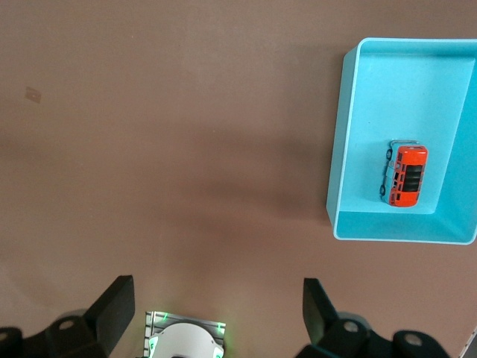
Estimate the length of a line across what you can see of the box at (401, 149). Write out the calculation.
Actual size ≈ 32.4 cm
Edge pixels: (401, 241), (403, 39)
Size in the image = √((403 - 401)² + (241 - 39)²) = 202 px
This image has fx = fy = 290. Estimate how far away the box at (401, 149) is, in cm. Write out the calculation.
Distance from the camera = focal length · actual size / size in the image = 290 · 32.4 / 202 = 46.5 cm
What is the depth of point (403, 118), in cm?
53.0
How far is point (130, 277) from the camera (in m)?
0.154
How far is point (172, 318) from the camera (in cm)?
70.5
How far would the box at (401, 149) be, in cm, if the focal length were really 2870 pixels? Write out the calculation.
Distance from the camera = focal length · actual size / size in the image = 2870 · 32.4 / 202 = 460.3 cm
